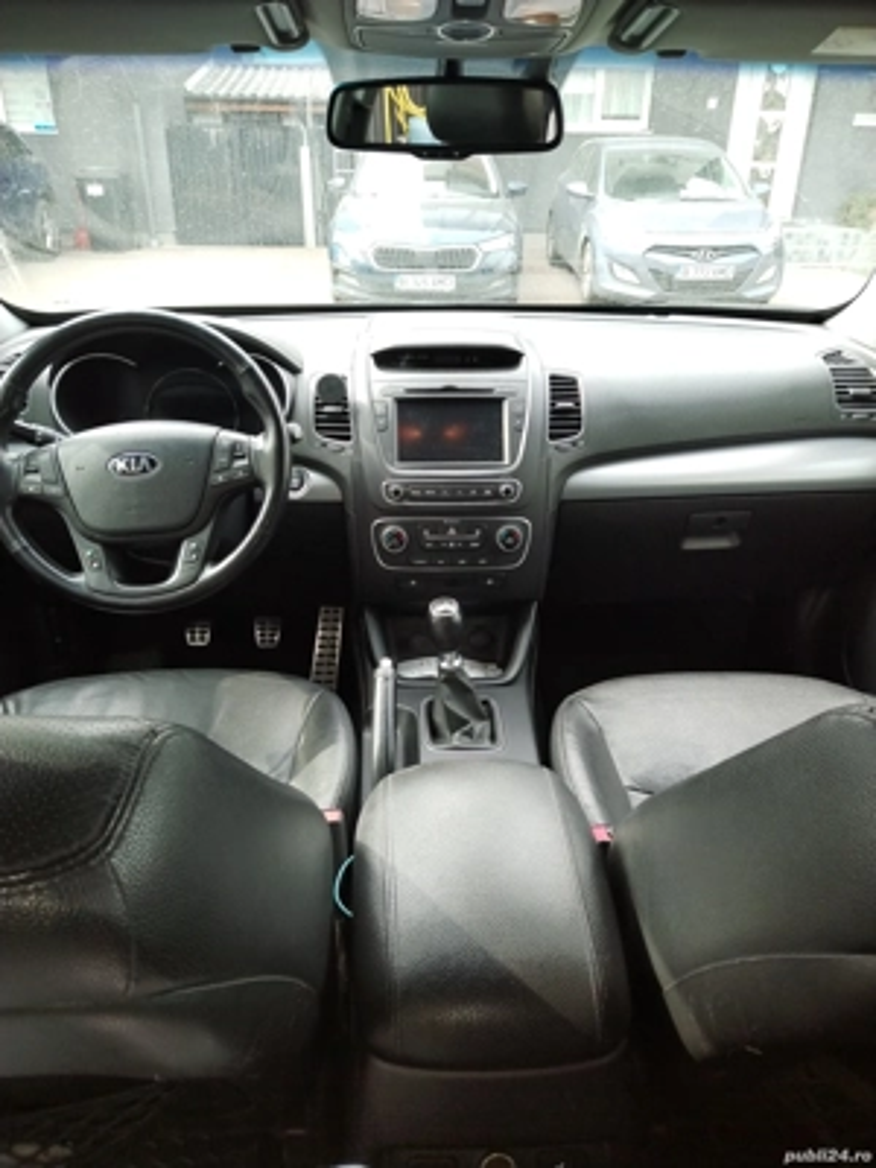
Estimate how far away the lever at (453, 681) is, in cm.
110.5
